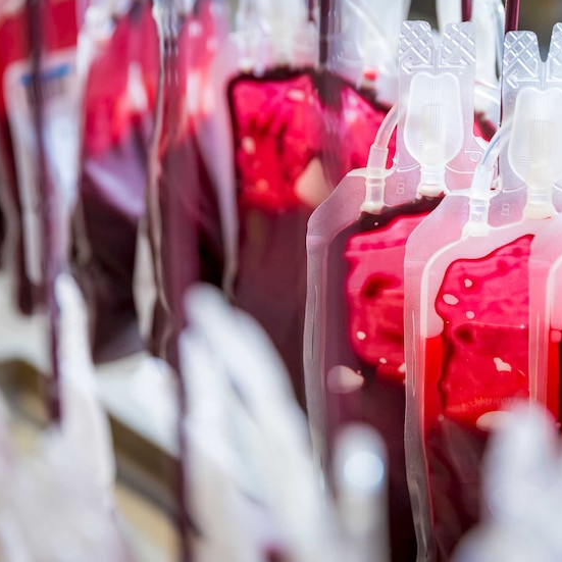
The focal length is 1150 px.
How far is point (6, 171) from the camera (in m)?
0.424
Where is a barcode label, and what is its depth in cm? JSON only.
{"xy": [53, 144], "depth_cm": 41.8}
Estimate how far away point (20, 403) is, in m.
0.441
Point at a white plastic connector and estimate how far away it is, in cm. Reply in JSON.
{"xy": [433, 126], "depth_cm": 35.5}
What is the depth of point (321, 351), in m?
0.384
